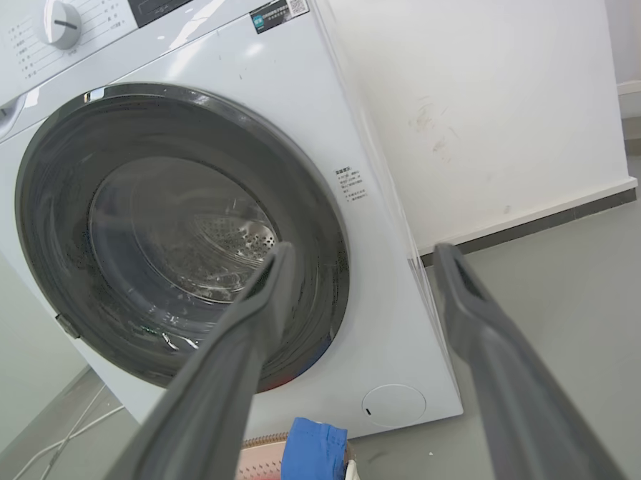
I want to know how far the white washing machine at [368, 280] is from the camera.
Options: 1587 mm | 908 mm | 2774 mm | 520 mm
520 mm
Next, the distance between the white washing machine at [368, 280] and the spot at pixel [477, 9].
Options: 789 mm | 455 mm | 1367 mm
789 mm
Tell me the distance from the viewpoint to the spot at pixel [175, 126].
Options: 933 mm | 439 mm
439 mm
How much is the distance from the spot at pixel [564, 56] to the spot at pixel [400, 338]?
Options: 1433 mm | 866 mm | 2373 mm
866 mm
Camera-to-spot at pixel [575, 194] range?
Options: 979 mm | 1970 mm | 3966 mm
979 mm
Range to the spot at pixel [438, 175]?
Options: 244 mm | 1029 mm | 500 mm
1029 mm
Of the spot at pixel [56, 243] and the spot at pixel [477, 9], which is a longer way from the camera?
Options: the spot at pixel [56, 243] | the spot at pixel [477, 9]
the spot at pixel [477, 9]
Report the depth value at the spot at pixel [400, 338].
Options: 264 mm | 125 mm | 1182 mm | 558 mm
558 mm
